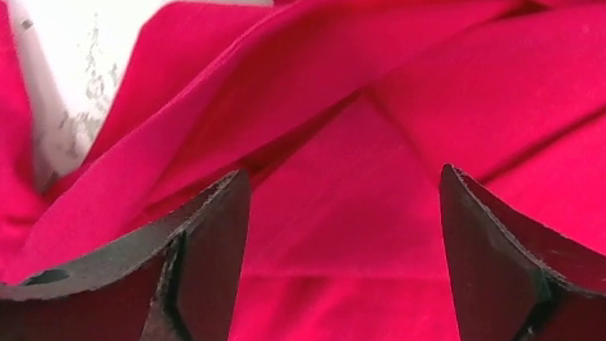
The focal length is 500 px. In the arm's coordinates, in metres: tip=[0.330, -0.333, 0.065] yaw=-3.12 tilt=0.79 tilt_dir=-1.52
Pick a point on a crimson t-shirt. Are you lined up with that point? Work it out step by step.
Crimson t-shirt: pixel (444, 1)
Going straight down, the gripper lands at: (345, 167)
Gap right in the image ≈ 0.030 m
Gap up in the image ≈ 0.053 m
Image right, in the arm's axes = (cos(yaw), sin(yaw)) = (cos(-3.12), sin(-3.12)) = (-1.000, -0.022)
Image up, in the arm's axes = (-sin(yaw), cos(yaw)) = (0.022, -1.000)
Move = gap right · image right + gap up · image up = 0.030 · (-1.000, -0.022) + 0.053 · (0.022, -1.000) = (-0.029, -0.054) m
Goal = tip + move = (0.330, -0.333) + (-0.029, -0.054) = (0.301, -0.387) m
Length of the move = √((-0.029)² + (-0.054)²) = 0.061 m
Lined up (within 0.02 m)? 0.061 ≥ 0.02, so no
